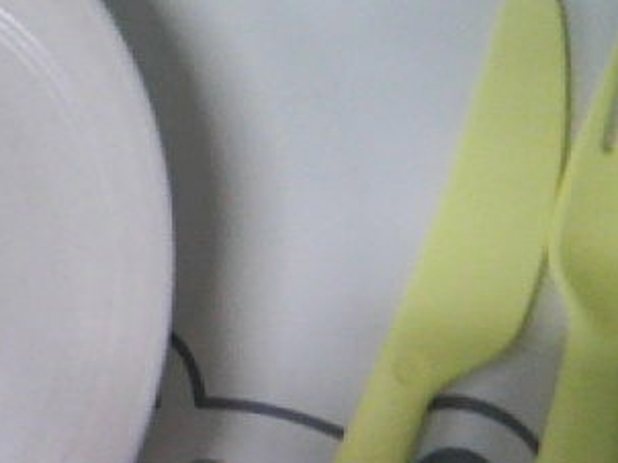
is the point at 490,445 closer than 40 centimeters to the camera yes
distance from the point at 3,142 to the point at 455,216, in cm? 9.9 centimeters
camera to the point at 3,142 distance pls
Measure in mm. 218 millimeters
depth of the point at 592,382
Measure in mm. 184 millimeters
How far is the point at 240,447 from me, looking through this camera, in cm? 19.7 centimeters
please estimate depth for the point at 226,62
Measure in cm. 21.3 centimeters
